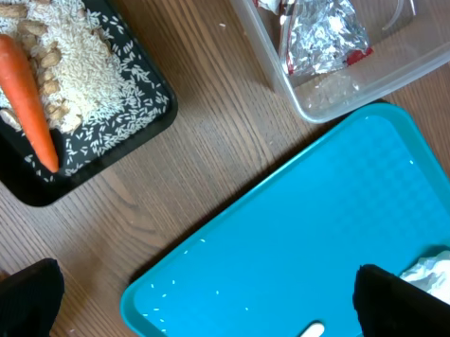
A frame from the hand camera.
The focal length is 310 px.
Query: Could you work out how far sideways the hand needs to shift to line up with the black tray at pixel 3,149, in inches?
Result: 8.3 inches to the left
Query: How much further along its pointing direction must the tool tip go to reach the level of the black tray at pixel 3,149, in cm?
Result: 21.6 centimetres
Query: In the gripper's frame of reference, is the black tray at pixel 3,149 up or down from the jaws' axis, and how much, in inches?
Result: 1.9 inches down
